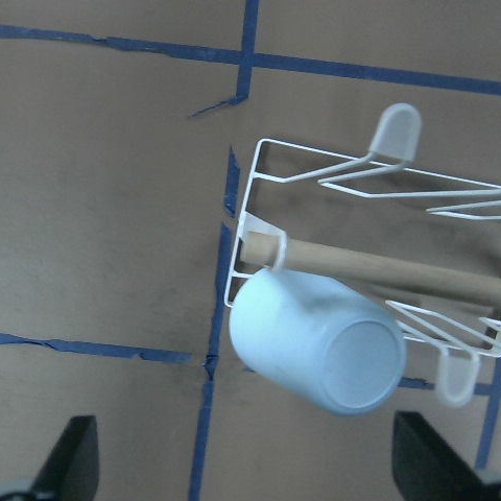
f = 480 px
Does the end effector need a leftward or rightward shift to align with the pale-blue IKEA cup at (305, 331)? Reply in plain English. Relative to the end effector, the pale-blue IKEA cup at (305, 331) falls on the right.
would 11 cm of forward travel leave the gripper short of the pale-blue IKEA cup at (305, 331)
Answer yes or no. No
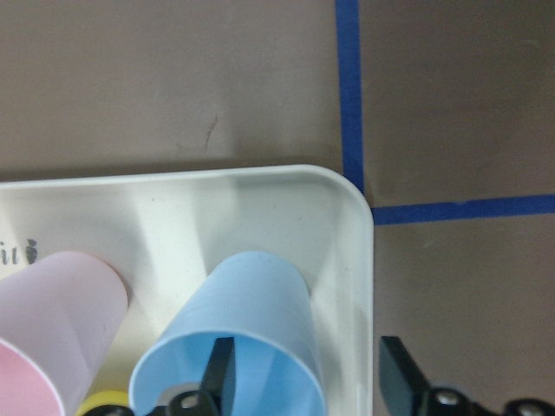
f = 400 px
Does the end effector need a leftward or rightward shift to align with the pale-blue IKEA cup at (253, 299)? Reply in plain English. Relative to the end effector, the pale-blue IKEA cup at (253, 299) falls on the left.
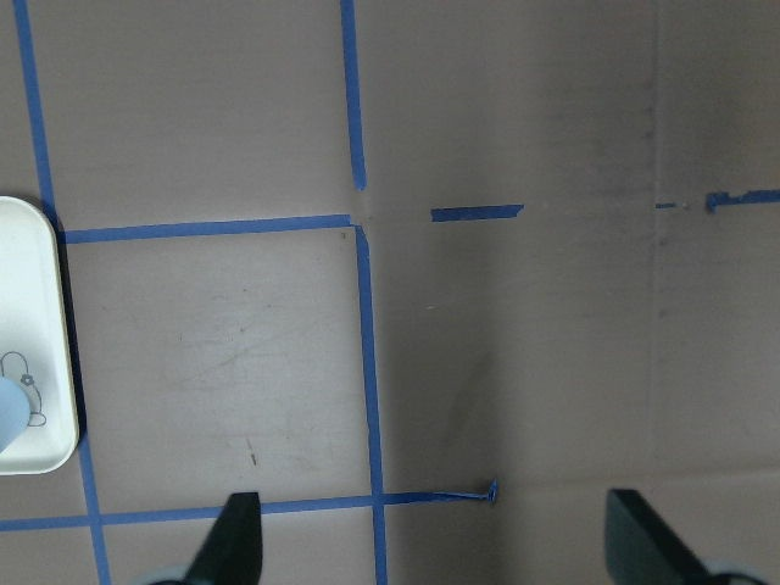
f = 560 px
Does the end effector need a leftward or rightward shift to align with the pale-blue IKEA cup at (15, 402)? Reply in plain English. Relative to the end effector, the pale-blue IKEA cup at (15, 402) falls on the left.
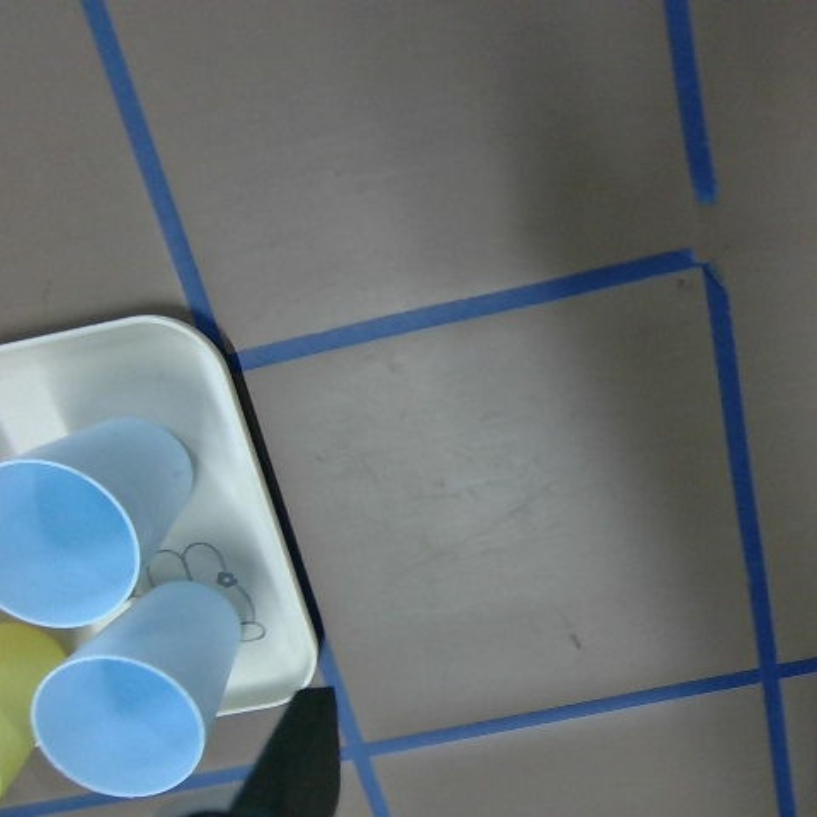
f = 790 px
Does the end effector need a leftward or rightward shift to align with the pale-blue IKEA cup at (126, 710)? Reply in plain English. Relative to the end effector, the pale-blue IKEA cup at (126, 710) falls on the left.
